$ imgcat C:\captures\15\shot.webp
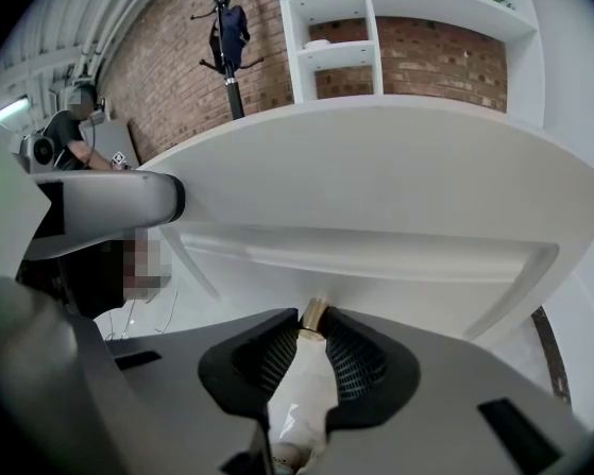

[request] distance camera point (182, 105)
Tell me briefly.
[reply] I'd estimate 0.887 metres.
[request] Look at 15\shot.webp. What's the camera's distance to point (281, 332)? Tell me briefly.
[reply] About 0.087 metres.
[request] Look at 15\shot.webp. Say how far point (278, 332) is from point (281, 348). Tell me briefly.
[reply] I get 0.013 metres.
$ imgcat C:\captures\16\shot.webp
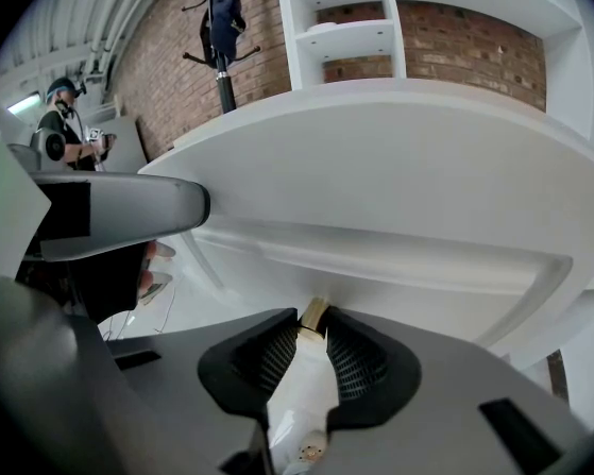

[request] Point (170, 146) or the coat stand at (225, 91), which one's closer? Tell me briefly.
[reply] The coat stand at (225, 91) is closest.
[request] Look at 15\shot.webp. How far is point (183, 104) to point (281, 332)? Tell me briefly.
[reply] Somewhere around 1.583 metres.
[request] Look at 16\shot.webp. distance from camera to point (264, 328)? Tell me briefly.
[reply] Approximately 0.075 metres.
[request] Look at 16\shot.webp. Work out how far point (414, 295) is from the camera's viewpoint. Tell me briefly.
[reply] I'd estimate 0.064 metres.
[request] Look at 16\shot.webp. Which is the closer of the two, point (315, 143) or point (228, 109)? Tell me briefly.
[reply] Pretty sure it's point (315, 143).
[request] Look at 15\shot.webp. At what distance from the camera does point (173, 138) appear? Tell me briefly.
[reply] I'd say 1.099 metres.
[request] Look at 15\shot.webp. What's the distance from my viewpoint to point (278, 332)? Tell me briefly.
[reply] Around 0.085 metres.
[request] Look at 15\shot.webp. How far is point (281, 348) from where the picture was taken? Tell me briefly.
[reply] That's 0.088 metres.
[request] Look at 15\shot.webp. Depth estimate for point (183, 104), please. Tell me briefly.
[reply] Close to 0.879 metres.
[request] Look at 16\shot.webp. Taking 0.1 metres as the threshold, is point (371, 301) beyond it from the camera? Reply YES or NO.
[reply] NO
